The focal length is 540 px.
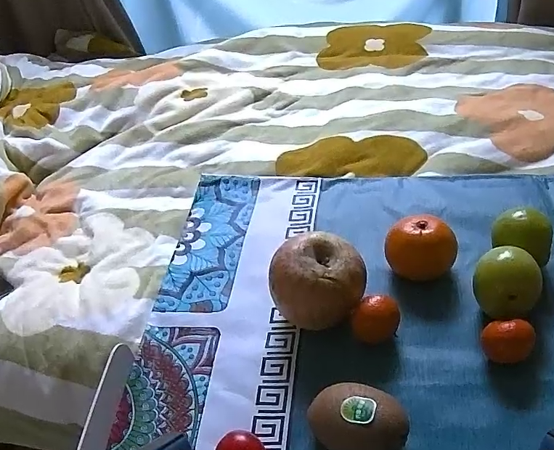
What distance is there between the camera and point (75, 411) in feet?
2.183

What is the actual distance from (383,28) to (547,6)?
21.07 inches

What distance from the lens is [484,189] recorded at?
0.504 metres

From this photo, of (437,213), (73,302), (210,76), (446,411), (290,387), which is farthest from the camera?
(210,76)

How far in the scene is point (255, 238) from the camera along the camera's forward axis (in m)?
0.496

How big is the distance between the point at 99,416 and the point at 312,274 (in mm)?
174

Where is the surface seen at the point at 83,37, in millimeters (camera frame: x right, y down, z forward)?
(-655, -635, 1652)

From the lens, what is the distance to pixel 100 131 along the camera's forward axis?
1.146 m

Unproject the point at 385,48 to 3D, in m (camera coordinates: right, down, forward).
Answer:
(0.246, -0.430, 1.240)

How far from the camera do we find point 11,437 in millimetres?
719

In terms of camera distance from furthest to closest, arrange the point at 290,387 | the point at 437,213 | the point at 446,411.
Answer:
the point at 437,213 → the point at 290,387 → the point at 446,411

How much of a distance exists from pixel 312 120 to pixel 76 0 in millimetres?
1070

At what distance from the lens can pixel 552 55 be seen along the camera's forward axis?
1.129m

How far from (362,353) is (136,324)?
1.309 ft

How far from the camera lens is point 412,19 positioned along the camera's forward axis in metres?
1.624

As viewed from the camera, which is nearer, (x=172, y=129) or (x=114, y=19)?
(x=172, y=129)

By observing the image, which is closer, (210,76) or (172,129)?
(172,129)

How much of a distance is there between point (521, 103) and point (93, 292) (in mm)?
851

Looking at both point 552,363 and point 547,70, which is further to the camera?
point 547,70

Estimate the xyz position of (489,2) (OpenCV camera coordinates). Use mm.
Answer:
(648, -749, 1562)

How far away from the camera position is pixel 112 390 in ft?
1.175

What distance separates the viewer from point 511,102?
3.249ft

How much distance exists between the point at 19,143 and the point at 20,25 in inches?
31.08
